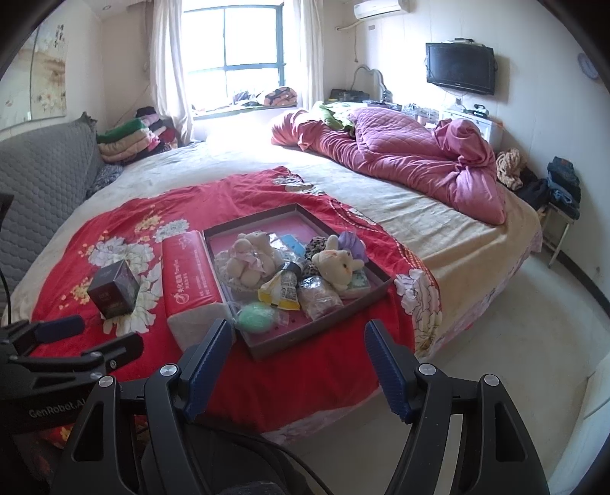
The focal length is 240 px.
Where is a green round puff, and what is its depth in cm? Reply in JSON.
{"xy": [256, 316], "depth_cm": 27.8}
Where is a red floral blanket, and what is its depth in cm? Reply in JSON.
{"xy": [229, 190], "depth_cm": 69.8}
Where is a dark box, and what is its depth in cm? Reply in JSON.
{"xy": [114, 289], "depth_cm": 30.7}
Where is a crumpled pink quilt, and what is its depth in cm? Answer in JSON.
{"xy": [400, 152], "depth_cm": 76.4}
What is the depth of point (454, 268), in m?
0.392
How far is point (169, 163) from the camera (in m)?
1.187
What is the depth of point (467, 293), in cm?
39.6
